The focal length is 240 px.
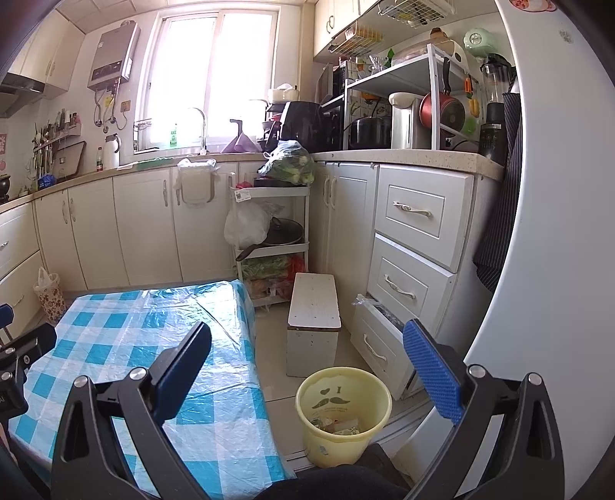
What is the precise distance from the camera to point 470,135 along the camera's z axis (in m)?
0.659

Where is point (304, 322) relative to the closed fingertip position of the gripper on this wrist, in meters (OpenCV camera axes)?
(-0.010, 0.165, 0.593)

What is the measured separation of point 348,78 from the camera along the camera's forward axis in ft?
3.521

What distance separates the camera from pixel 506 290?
0.221 m

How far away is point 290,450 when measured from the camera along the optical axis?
52.5 cm

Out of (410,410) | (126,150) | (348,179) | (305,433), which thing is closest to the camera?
(305,433)

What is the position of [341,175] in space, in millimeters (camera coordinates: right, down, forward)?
(134, -326, 898)

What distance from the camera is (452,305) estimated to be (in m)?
0.491

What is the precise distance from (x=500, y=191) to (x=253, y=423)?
2.211ft

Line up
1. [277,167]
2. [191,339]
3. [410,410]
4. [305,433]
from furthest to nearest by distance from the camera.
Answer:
[277,167], [410,410], [305,433], [191,339]

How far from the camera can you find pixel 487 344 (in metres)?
0.245

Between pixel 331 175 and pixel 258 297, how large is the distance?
2.238ft

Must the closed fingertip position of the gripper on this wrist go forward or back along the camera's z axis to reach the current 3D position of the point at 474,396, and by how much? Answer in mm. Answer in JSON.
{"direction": "back", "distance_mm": 79}

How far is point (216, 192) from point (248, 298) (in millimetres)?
723

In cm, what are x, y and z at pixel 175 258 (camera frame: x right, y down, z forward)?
(-74.7, 0.5, 118.6)

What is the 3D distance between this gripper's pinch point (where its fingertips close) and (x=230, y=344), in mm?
304

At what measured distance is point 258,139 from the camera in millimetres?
1584

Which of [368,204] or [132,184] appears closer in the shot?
[368,204]

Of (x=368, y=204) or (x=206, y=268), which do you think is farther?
(x=206, y=268)

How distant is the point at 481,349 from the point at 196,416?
1.332 ft

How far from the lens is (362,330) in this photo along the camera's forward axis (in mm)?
788

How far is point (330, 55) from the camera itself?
50.45 inches

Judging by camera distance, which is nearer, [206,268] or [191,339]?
[191,339]

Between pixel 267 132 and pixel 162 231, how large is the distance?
952mm

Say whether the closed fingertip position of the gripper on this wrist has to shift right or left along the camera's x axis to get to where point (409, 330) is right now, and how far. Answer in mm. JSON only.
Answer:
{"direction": "right", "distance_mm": 48}

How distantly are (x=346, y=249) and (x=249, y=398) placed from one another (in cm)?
73.9

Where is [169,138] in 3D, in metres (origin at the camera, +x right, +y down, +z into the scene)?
(-1.047, -0.903, 1.399)
